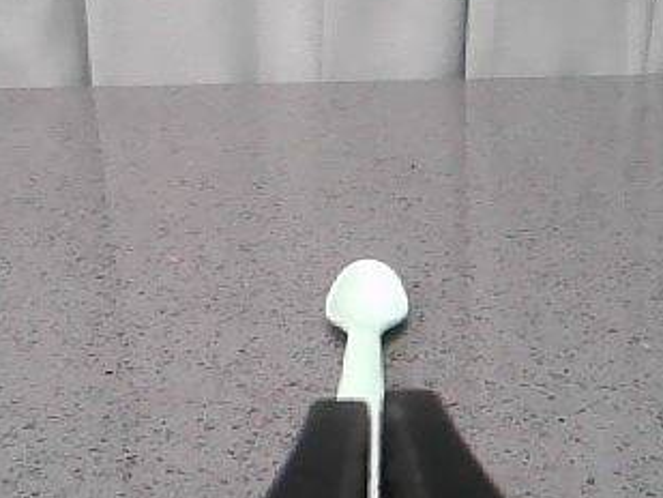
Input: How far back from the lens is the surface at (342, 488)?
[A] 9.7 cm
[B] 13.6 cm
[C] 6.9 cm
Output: A
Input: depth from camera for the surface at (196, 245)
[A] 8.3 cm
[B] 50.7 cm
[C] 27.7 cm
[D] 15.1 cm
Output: B
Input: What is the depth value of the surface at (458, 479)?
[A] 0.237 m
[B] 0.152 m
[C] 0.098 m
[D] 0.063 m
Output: C
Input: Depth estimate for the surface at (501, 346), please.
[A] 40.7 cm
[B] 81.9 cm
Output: A
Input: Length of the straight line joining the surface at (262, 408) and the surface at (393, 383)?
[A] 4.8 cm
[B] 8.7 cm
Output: A
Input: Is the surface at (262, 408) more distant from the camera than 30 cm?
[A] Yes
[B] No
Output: A
